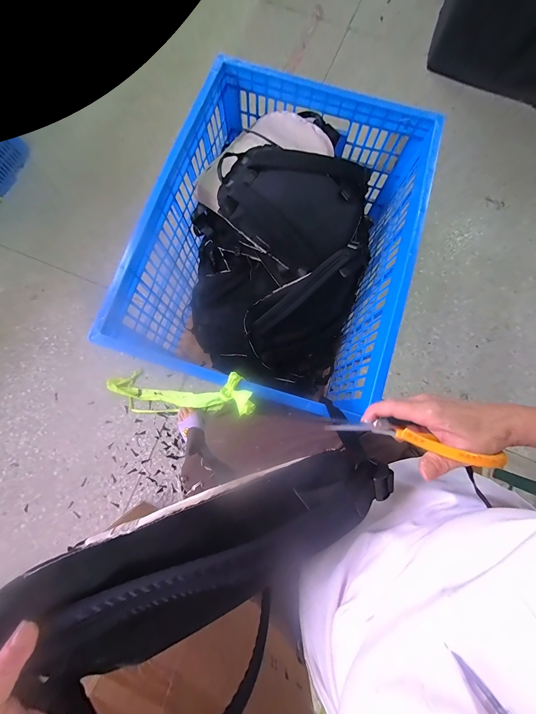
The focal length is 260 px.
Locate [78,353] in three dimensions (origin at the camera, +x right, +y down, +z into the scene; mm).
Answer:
(-722, -15, 1008)

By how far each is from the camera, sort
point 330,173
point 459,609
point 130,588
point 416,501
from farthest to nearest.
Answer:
point 330,173
point 416,501
point 130,588
point 459,609

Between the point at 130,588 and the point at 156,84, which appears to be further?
the point at 156,84

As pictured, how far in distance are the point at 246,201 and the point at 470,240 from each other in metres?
1.007

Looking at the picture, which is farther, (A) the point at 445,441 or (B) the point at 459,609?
(A) the point at 445,441

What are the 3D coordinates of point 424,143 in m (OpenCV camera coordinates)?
(0.437, -0.596, 0.737)

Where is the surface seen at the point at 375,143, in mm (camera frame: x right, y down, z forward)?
(322, -641, 793)

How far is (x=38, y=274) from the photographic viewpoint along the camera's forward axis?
1.076m

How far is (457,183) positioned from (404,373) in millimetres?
950

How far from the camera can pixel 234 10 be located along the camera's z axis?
120.5cm

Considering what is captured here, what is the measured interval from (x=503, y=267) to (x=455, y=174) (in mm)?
490

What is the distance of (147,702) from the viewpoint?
37.3cm

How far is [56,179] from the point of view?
1.151 metres

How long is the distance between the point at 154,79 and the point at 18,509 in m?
1.757

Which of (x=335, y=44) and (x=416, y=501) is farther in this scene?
(x=335, y=44)

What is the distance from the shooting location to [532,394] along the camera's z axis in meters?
0.999

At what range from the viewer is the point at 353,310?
2.994 feet

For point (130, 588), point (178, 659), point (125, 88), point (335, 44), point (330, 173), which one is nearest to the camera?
point (130, 588)

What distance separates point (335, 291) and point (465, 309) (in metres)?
0.664

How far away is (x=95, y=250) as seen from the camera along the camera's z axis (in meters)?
1.085

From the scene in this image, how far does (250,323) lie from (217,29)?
1.458 meters

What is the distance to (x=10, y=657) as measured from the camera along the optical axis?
20.2 centimetres

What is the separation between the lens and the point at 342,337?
934mm
